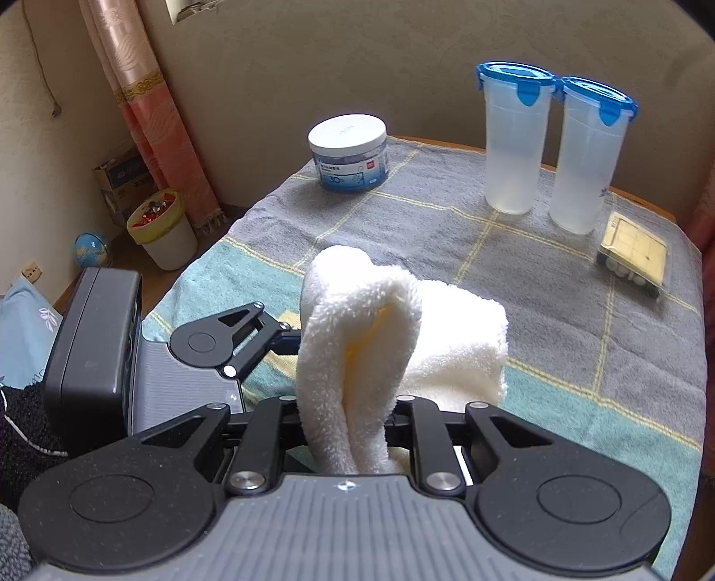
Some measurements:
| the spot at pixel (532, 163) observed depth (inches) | 11.4 |
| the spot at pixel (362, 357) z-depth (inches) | 3.4 |
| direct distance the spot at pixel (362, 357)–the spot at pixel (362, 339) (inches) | 0.2 |
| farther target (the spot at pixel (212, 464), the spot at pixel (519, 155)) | spot at pixel (519, 155) |
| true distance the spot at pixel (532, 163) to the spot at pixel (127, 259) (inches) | 68.1 |
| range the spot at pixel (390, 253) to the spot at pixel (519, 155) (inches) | 6.9 |
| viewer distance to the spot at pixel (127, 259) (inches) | 55.9 |
